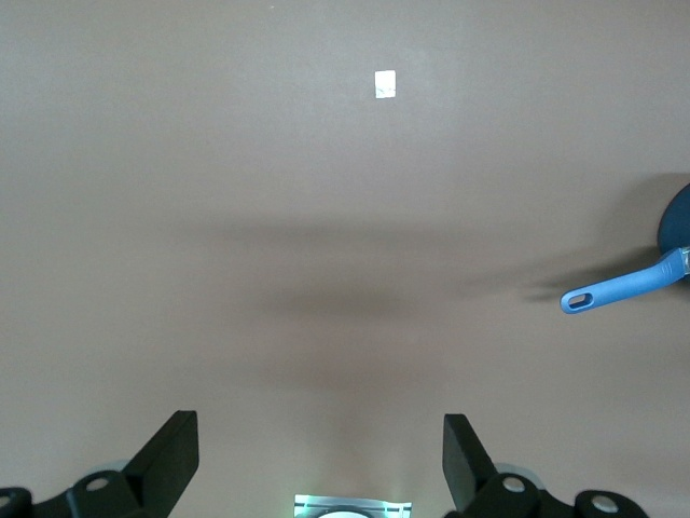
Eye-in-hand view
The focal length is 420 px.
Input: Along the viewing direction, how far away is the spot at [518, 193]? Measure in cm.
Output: 54.8 cm.
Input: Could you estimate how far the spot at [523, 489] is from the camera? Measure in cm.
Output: 10.1 cm.
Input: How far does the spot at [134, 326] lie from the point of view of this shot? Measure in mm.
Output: 607 mm.
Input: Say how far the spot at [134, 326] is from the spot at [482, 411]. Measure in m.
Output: 0.538 m.
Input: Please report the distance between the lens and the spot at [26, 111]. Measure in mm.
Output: 525 mm.
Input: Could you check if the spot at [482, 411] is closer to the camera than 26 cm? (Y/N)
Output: N.
